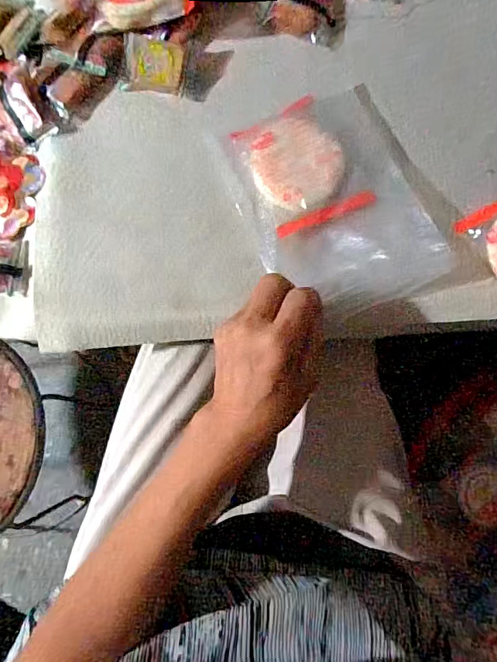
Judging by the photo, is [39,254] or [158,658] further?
[39,254]

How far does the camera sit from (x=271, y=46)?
15.68 inches

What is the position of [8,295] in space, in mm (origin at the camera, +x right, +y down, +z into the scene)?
(-197, -29, 362)

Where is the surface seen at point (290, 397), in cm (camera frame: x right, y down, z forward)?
(2.9, 4.5, 30.1)

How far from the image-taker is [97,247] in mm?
369

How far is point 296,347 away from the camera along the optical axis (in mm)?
293

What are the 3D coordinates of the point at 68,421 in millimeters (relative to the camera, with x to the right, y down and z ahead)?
(-323, 162, 788)

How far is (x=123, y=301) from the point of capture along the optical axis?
360mm

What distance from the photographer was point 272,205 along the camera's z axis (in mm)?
363

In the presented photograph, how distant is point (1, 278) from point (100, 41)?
0.731ft

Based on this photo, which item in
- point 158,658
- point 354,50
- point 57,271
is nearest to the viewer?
point 158,658

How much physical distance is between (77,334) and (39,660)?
0.214m

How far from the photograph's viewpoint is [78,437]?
801mm

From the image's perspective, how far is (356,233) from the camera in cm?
35.5

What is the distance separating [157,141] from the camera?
0.386 metres

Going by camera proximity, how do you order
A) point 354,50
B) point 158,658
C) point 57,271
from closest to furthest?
point 158,658 < point 57,271 < point 354,50

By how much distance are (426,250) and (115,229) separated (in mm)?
255

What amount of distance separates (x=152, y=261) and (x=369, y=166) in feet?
0.648

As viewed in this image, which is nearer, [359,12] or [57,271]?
[57,271]

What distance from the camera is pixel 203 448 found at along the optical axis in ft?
1.002

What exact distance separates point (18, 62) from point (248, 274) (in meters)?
0.268

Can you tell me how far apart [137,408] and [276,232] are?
0.204m
